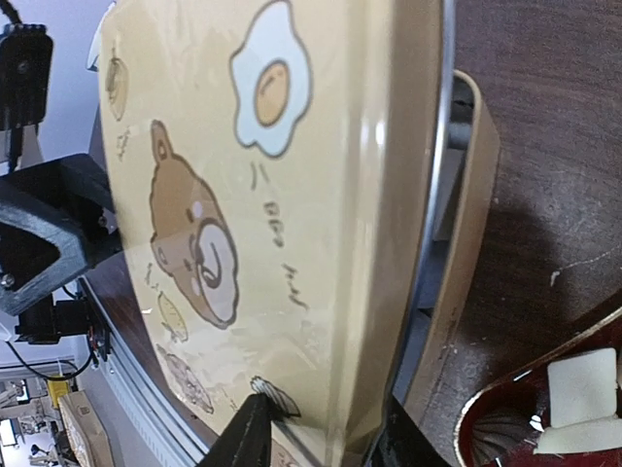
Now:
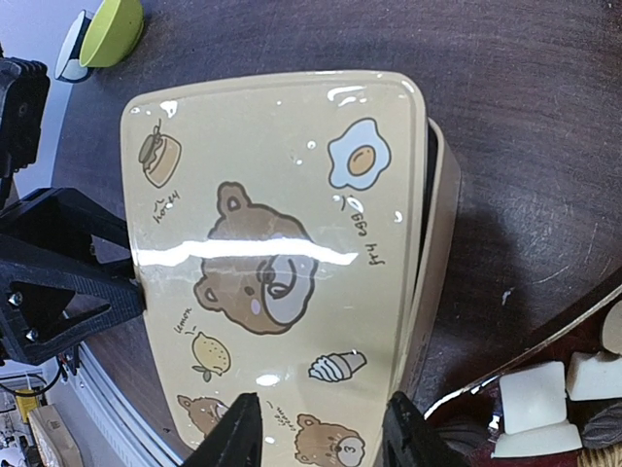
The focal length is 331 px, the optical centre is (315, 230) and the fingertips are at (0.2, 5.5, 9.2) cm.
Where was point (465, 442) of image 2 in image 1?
[507, 435]
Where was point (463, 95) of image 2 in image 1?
[504, 65]
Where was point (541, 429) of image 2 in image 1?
[590, 423]
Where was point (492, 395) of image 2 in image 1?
[536, 385]
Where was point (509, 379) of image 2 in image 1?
[557, 367]
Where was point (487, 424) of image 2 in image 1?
[530, 417]
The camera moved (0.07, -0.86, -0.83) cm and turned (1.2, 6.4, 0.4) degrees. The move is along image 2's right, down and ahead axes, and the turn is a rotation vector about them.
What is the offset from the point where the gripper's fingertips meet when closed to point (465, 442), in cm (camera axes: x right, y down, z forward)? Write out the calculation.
Match in image 1: (507, 435)
Lens distortion: large, but it has little effect on this depth
With the camera's turn undone = (507, 435) rotated by (-1.2, -6.4, -0.4) degrees = (464, 432)
Shift in y = 432 - 442 = -10 px
Pixels from centre = 432 - 230 = 202 px
Depth = (focal length * move down - pixels from centre * move ahead) / shift = (331 * (-0.86) - 202 * (-0.83)) / (-10) = (-284.66 - (-167.66)) / (-10) = -117 / (-10) = 11.7 cm
Right of the camera ~ 6.7 cm
Down from the camera ~ 9.5 cm
From the fingertips = (right, down, depth) - fingertips = (6.7, 9.5, 11.7) - (0.2, 5.5, 9.2) = (6.5, 4.0, 2.5) cm
Between the fingers? no
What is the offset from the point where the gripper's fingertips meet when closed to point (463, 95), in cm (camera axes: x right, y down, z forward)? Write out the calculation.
Match in image 1: (504, 65)
Lens distortion: too large to triangulate
Depth ~ 13.9 cm
Right of the camera ~ 7.1 cm
Down from the camera ~ -6.5 cm
From the fingertips = (right, down, depth) - fingertips = (7.1, -6.5, 13.9) - (0.2, 5.5, 9.2) = (6.9, -12.0, 4.7) cm
Between the fingers? no
